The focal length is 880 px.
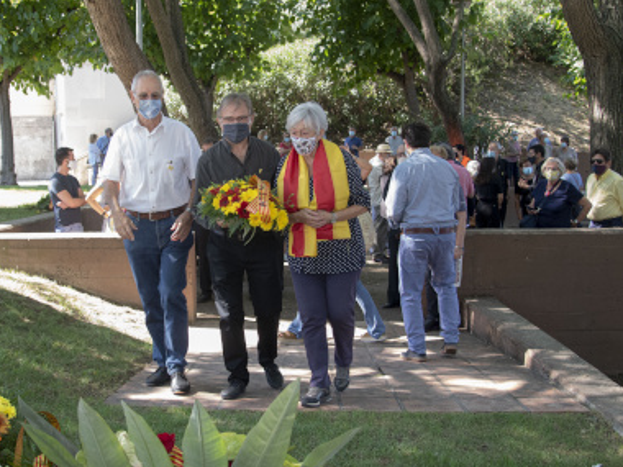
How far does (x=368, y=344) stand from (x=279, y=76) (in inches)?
1059

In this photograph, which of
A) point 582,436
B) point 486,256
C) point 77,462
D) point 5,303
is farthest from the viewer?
point 486,256

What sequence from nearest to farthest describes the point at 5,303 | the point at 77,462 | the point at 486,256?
the point at 77,462
the point at 5,303
the point at 486,256

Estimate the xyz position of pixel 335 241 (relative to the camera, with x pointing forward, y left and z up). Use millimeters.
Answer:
(5688, -149, -52)

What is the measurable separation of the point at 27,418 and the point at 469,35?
29.2 m

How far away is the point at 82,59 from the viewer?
62.0 ft

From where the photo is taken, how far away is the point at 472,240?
930 centimetres

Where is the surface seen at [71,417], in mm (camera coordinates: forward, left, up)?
(5186, 1438, -1102)

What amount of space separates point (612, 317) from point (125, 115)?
2414 cm

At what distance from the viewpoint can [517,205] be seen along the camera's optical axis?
18603mm

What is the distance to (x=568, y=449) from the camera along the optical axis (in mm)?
4931

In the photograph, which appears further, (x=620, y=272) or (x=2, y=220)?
(x=2, y=220)

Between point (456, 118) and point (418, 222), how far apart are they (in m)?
11.4

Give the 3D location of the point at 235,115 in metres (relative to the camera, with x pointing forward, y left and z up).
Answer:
(5.60, 0.49, 0.75)

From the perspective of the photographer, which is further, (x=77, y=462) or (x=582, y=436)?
(x=582, y=436)

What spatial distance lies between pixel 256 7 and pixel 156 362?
1446 cm

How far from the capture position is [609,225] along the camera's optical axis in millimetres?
11381

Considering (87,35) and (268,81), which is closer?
(87,35)

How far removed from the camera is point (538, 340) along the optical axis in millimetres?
7386

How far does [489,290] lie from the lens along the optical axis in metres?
9.42

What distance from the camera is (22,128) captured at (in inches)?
1291

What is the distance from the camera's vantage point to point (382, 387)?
639 centimetres

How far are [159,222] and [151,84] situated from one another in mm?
936
